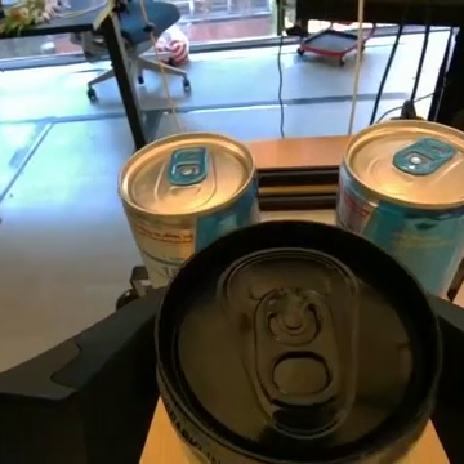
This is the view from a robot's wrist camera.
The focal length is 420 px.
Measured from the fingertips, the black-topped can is 2.9 cm away.
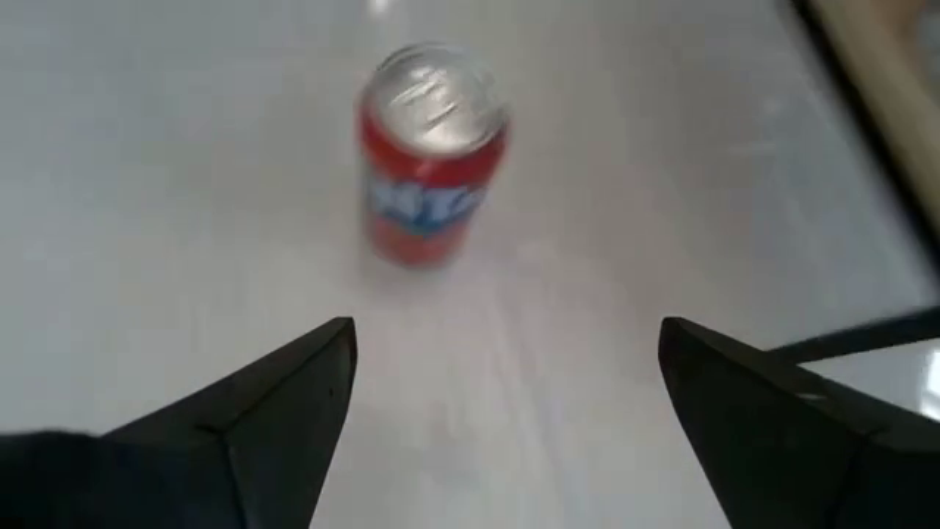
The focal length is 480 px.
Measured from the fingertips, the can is 10.1 cm away.
